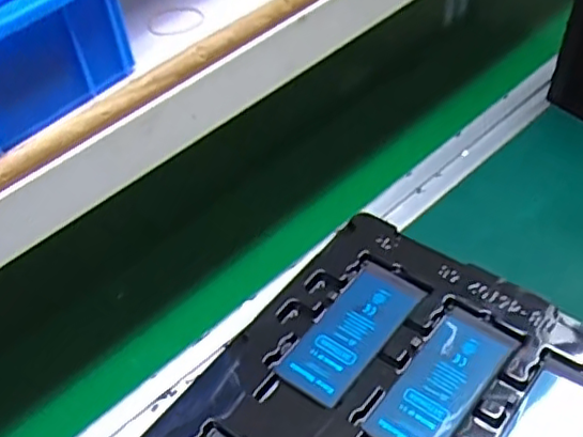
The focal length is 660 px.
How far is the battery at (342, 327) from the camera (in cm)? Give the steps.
Opposite edges: (396, 275), (300, 392)
True size ≈ 9.2 cm
Size in the image = √((396 − 300)² + (392 − 275)²) = 151 px
Depth = focal length × true size / size in the image = 660 × 9.2 / 151 = 40.2 cm
